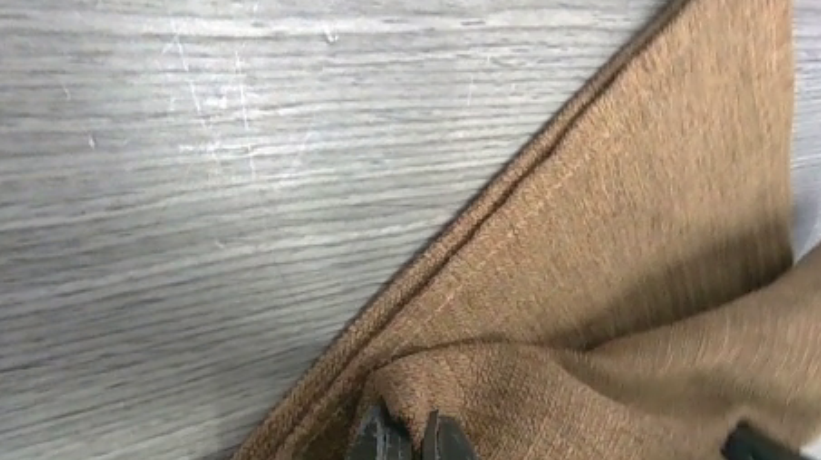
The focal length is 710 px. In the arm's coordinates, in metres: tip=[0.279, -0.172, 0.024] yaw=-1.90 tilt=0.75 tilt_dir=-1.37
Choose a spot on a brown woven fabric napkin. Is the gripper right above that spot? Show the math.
Brown woven fabric napkin: pixel (615, 306)
Spot straight below the gripper: (372, 393)
Offset right in the image ≈ 0.080 m
Offset up in the image ≈ -0.002 m
Image right, in the arm's axes = (cos(yaw), sin(yaw)) = (cos(-1.90), sin(-1.90)) = (-0.323, -0.946)
Image up, in the arm's axes = (-sin(yaw), cos(yaw)) = (0.946, -0.323)
Move = offset right × image right + offset up × image up = 0.080 × (-0.323, -0.946) + (-0.002) × (0.946, -0.323) = (-0.028, -0.075) m
Goal = tip + move = (0.279, -0.172) + (-0.028, -0.075) = (0.251, -0.247) m
Distance to move = √((-0.028)² + (-0.075)²) = 0.080 m
Lined up (within 0.02 m)? 0.080 ≥ 0.02, so no
